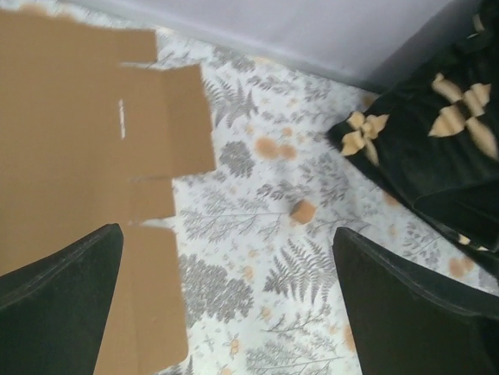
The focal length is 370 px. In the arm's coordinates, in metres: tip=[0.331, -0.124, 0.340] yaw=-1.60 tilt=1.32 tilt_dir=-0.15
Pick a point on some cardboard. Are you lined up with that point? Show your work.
Cardboard: at (10, 164)
Where the gripper would land, going straight down: (111, 309)
Offset right in the picture ≈ -0.137 m
Offset up in the picture ≈ 0.156 m
Picture right, in the arm's axes = (cos(yaw), sin(yaw)) = (cos(-1.60), sin(-1.60)) = (-0.029, -1.000)
Picture up, in the arm's axes = (-sin(yaw), cos(yaw)) = (1.000, -0.029)
Move = offset right × picture right + offset up × picture up = -0.137 × (-0.029, -1.000) + 0.156 × (1.000, -0.029) = (0.160, 0.132) m
Target = tip + move = (0.331, -0.124) + (0.160, 0.132) = (0.491, 0.008) m
Length of the move = √(0.160² + 0.132²) = 0.207 m
Lined up (within 0.02 m)? 0.207 ≥ 0.02, so no
